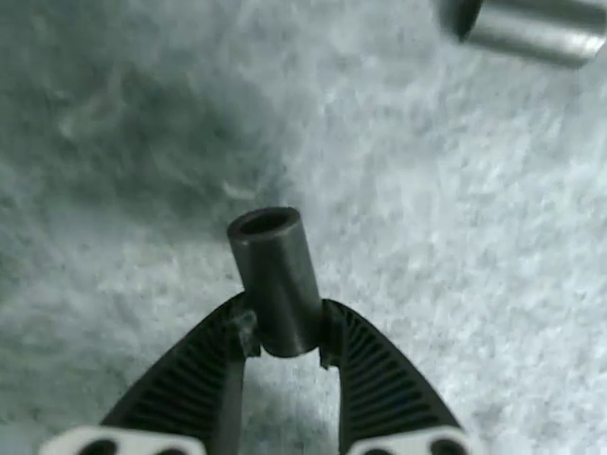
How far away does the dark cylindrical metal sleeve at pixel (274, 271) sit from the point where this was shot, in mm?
The depth is 106 mm.

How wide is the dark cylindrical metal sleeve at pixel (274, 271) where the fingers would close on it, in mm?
Probably around 19 mm.

